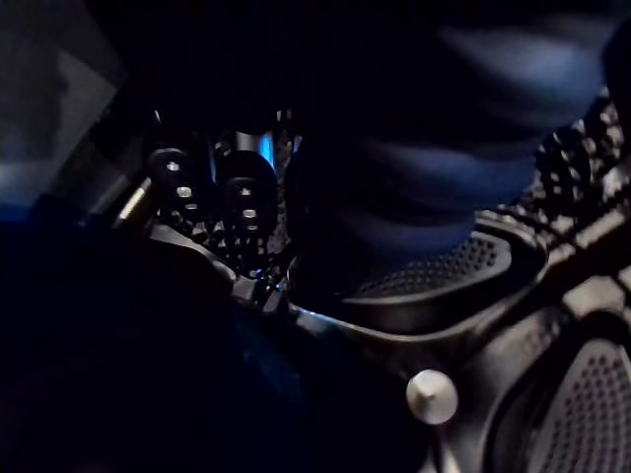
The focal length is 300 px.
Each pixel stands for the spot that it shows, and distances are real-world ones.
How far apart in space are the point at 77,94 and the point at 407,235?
9.9 centimetres

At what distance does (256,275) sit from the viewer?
5.93 inches

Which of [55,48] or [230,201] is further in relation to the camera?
[230,201]

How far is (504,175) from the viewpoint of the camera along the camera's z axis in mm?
70

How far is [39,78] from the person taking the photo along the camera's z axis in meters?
0.073

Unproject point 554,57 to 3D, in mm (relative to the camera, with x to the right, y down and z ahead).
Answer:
(38, -31, 49)

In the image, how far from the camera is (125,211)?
0.114 meters

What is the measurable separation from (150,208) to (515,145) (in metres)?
0.120

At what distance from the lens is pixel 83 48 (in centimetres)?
7.6

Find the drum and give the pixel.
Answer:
[444,265]

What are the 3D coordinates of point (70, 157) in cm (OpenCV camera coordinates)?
(-7.9, -2.8, 9.3)

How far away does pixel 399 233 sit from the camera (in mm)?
83

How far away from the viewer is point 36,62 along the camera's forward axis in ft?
0.231

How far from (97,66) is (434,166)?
3.62 inches

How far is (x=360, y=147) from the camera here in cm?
7.1

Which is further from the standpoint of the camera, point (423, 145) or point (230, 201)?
point (230, 201)
